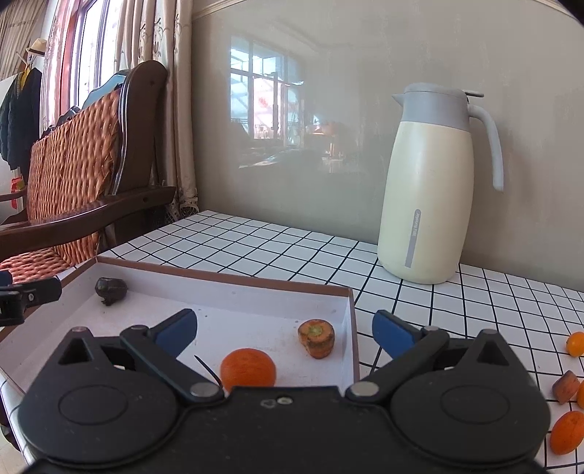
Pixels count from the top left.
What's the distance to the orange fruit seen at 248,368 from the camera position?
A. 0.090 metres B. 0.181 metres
B
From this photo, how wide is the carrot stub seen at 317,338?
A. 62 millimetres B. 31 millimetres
B
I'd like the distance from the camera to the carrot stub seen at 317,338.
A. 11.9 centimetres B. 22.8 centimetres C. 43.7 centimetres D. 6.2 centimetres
B
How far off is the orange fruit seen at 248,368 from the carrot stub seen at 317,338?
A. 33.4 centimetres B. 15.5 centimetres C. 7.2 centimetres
C
